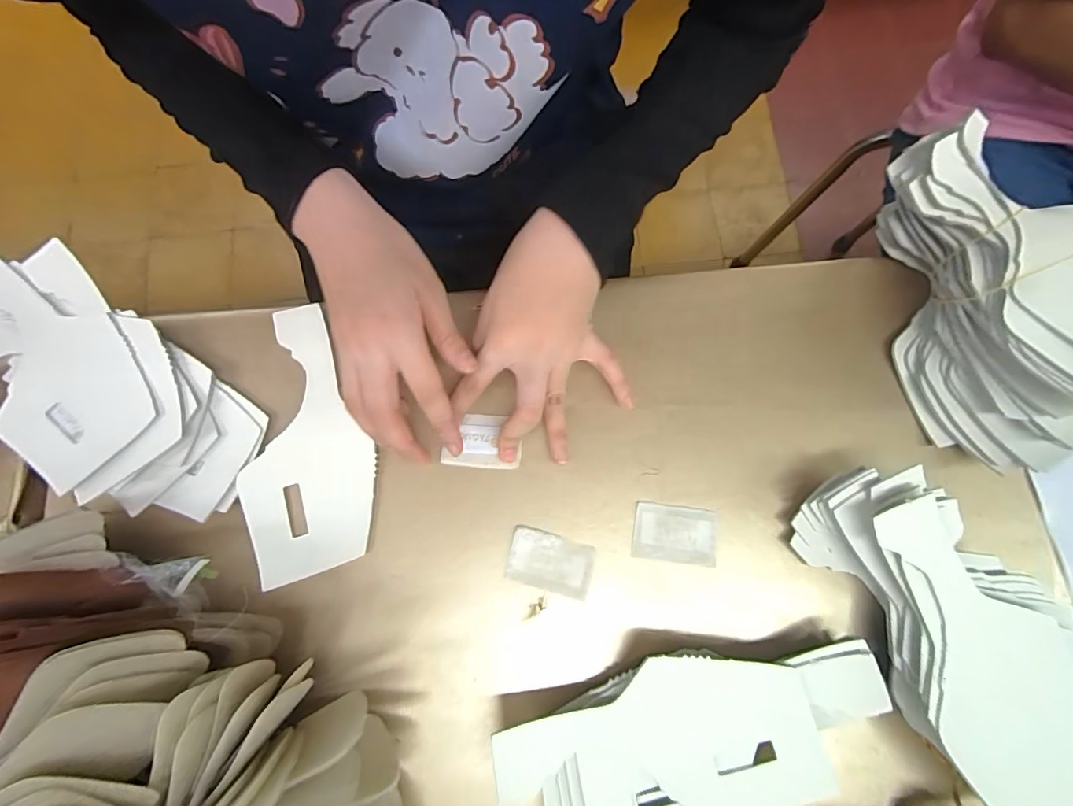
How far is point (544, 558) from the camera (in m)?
0.302
